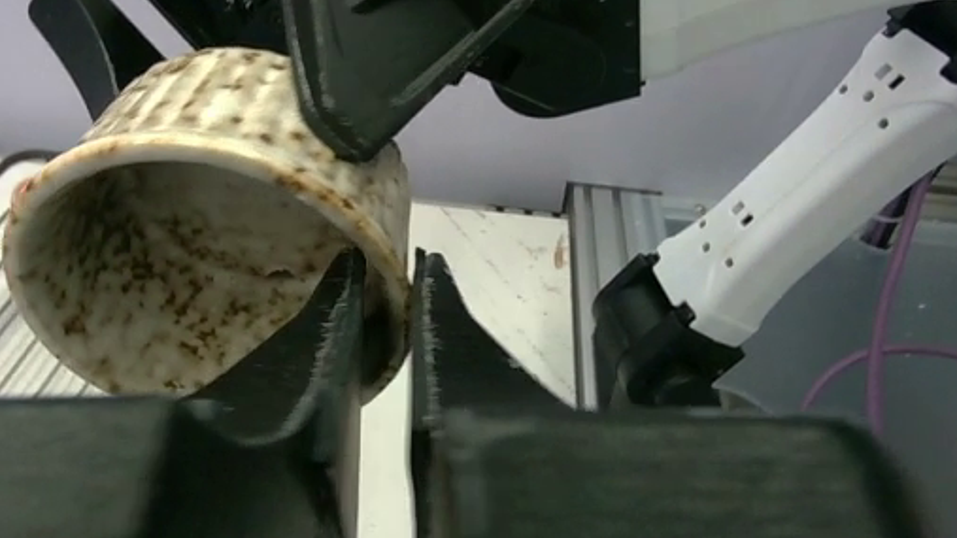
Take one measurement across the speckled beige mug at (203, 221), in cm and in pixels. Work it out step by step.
True span: about 6.6 cm
Edges: (8, 220), (406, 223)
Span in the image = sqrt((406 - 8)^2 + (223 - 220)^2) = 398 px
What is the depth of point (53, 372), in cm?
57.4
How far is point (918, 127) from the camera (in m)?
0.362
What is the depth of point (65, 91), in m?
0.795
